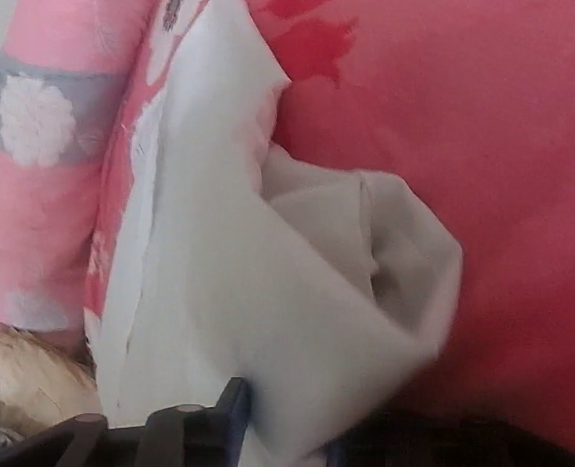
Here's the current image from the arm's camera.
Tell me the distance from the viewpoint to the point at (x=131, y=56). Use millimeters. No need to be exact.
Somewhere near 582 mm.
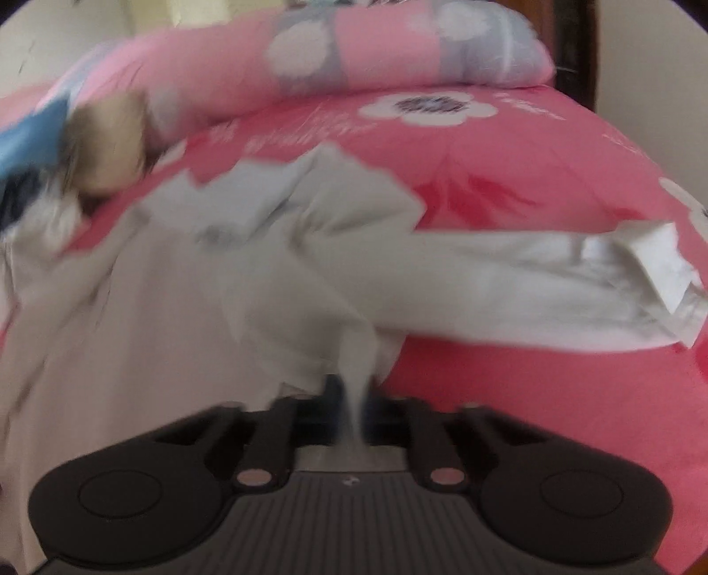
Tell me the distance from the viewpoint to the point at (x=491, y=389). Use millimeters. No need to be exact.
Somewhere near 157 mm.
